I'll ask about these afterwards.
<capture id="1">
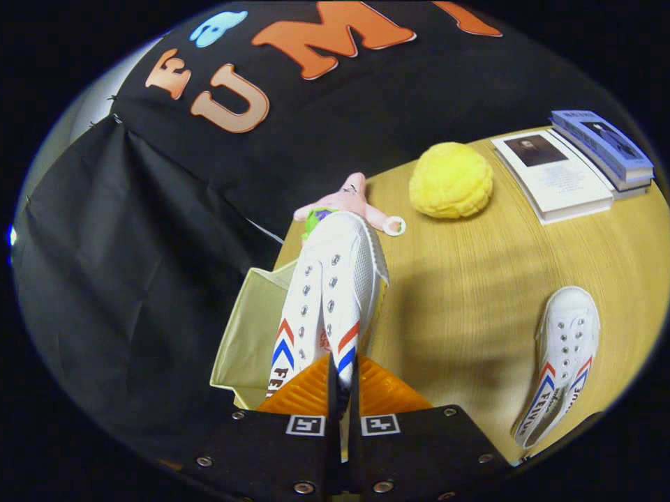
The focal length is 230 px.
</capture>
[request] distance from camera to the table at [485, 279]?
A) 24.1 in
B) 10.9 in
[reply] B
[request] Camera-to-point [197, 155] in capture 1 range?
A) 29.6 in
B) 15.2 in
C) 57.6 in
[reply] A
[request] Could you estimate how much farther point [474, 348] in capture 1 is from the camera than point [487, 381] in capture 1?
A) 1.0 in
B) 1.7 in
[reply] B
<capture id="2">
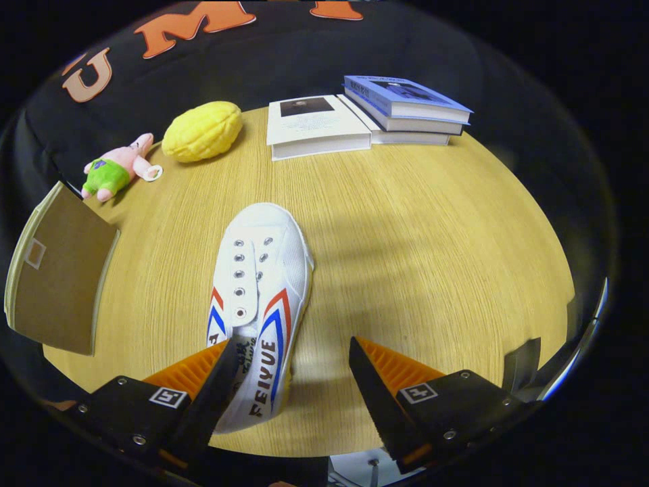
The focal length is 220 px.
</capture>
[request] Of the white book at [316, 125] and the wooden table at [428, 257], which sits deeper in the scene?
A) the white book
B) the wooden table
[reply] A
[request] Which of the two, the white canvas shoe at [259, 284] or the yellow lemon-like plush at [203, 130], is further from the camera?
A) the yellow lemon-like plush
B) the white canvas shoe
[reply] A
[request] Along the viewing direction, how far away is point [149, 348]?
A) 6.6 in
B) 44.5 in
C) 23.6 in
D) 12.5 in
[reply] A
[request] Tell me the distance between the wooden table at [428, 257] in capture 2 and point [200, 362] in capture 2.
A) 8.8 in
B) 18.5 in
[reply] A
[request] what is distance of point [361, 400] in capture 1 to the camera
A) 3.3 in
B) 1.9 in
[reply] A
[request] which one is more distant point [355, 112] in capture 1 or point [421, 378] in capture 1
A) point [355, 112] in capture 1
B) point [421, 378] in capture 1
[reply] A
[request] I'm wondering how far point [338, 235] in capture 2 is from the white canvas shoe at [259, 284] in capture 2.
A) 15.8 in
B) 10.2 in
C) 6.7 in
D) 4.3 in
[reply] D
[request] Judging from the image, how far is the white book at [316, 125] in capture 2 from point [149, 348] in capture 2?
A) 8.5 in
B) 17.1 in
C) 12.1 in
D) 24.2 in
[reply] B
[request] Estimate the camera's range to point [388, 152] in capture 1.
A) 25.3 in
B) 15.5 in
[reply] A
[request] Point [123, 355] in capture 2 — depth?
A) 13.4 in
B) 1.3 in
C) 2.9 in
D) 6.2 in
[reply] D
